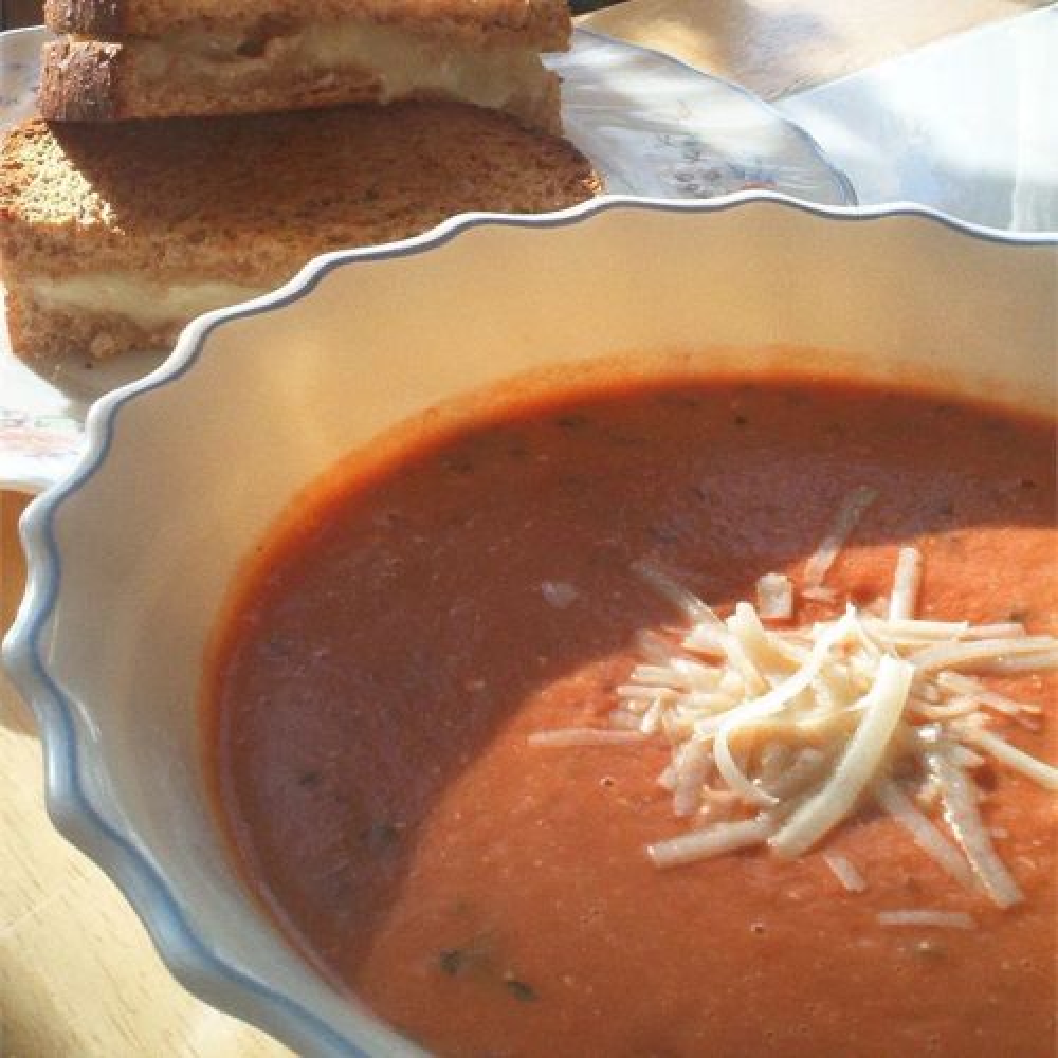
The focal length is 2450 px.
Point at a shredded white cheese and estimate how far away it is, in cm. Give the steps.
Position in the image: (851, 760)
Edge pixels: (794, 855), (910, 665)
Size in pixels = √((910 - 794)² + (855 - 665)²) = 223 px
True size ≈ 2.8 cm
Depth = focal length · true size / size in pixels = 2450 · 2.8 / 223 = 30.8 cm
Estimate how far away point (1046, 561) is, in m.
0.345
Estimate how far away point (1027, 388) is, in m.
0.375
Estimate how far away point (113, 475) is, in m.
0.315
